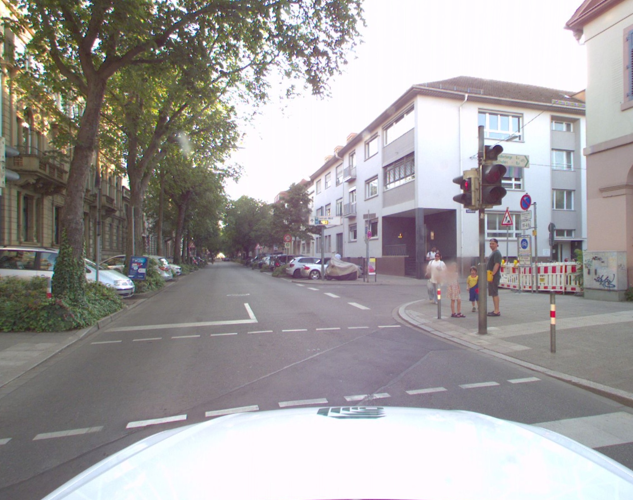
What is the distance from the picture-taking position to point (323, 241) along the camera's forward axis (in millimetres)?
45111

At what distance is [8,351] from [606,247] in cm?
1436

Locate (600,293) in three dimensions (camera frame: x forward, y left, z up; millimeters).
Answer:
(11243, -8310, -1247)

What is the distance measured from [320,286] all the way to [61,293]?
1115cm

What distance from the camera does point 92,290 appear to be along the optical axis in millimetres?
10940

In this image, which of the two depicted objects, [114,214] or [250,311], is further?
[114,214]

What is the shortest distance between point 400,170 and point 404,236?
4971 millimetres

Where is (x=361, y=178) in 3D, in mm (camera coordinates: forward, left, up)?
(32394, -3696, 5670)

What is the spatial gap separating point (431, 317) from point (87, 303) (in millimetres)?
7865

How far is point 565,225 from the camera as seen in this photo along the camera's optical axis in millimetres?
25395

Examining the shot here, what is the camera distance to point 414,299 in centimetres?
1329

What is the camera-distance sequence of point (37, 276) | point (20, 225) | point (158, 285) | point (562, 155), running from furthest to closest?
point (562, 155), point (20, 225), point (158, 285), point (37, 276)

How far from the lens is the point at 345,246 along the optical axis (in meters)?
36.4

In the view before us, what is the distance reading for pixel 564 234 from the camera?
26.7 meters

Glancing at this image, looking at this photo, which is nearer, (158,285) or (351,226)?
(158,285)

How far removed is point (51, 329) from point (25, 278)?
15.8ft

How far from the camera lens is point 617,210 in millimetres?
11139

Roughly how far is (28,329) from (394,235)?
75.4 ft

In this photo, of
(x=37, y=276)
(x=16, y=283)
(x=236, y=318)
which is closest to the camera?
(x=236, y=318)

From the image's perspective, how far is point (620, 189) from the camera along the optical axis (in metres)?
11.0

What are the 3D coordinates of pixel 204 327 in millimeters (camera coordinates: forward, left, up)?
(8586, 2273, -1591)

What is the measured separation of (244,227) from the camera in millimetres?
63978
